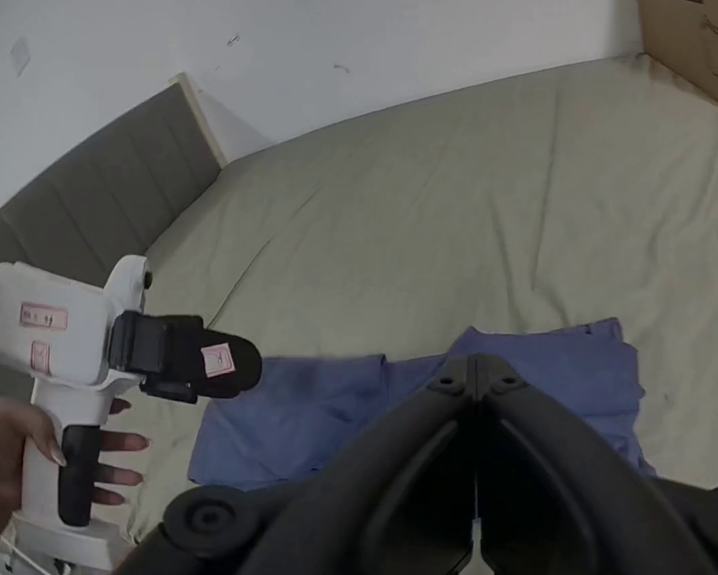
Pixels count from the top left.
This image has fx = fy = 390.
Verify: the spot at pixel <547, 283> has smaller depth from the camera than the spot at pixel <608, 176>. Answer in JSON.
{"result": true}

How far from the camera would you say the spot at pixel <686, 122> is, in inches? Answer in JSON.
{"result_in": 17.4}

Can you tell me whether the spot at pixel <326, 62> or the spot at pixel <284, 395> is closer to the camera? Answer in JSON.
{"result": "spot at pixel <284, 395>"}

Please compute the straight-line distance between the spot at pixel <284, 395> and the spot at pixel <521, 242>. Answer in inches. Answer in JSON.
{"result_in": 13.0}

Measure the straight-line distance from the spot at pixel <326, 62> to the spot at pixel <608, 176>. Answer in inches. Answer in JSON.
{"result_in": 37.3}

